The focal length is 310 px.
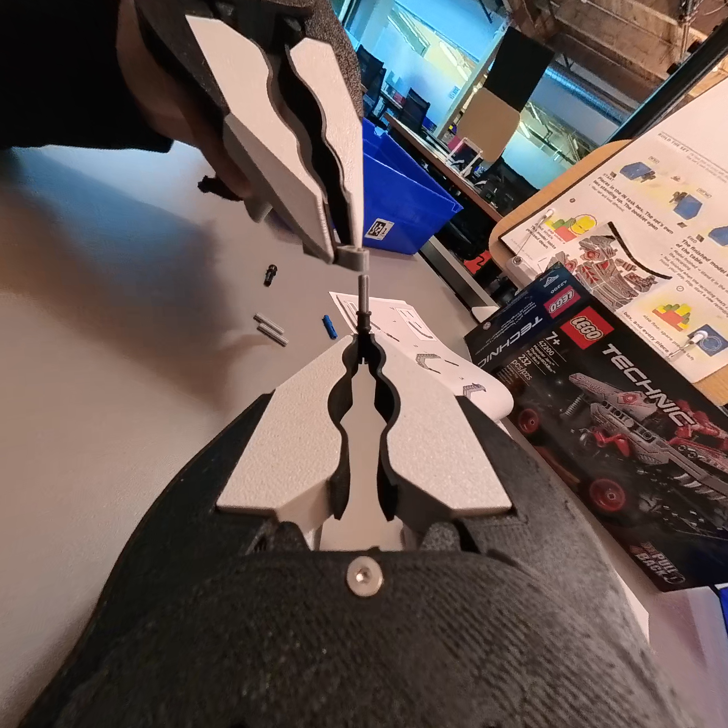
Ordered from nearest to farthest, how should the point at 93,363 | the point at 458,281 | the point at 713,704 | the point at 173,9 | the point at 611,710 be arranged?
the point at 611,710, the point at 173,9, the point at 93,363, the point at 713,704, the point at 458,281

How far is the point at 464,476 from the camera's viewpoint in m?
0.07

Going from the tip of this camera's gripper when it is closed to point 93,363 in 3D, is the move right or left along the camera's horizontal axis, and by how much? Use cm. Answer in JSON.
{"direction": "left", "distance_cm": 12.7}

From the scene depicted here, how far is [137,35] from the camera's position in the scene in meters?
0.14

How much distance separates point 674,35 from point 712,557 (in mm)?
6689

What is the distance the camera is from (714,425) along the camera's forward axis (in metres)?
0.25

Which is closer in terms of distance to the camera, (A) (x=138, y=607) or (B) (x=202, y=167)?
(A) (x=138, y=607)

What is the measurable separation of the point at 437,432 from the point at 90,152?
32.9 cm

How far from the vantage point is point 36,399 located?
12.4cm

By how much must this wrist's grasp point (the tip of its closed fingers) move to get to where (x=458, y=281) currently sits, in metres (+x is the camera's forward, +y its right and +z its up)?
(0.443, 0.185, 0.146)

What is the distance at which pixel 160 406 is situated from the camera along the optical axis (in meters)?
0.15

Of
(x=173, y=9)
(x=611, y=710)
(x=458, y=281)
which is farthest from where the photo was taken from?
(x=458, y=281)

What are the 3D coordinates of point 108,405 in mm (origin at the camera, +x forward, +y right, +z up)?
(137, -114, -19)

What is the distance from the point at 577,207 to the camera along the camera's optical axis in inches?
16.46

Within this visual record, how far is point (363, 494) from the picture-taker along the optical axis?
180 mm

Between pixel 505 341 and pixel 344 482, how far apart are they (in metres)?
0.33

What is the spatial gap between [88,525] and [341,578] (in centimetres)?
11.5

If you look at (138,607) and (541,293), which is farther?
(541,293)

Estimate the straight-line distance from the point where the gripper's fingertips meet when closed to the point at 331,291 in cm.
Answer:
16.7

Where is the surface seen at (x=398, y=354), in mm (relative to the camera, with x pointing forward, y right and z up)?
(116, 13, 4)

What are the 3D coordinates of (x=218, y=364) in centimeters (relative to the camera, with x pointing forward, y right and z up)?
(18.1, -8.6, 0.0)

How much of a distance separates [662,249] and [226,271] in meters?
0.50

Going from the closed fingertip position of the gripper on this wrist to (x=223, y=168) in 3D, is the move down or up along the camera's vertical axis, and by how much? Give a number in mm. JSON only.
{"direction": "up", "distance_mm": 78}

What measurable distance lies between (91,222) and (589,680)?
0.941 ft

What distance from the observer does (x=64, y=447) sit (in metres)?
0.12

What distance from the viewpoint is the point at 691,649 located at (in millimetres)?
265

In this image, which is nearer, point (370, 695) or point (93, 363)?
point (370, 695)
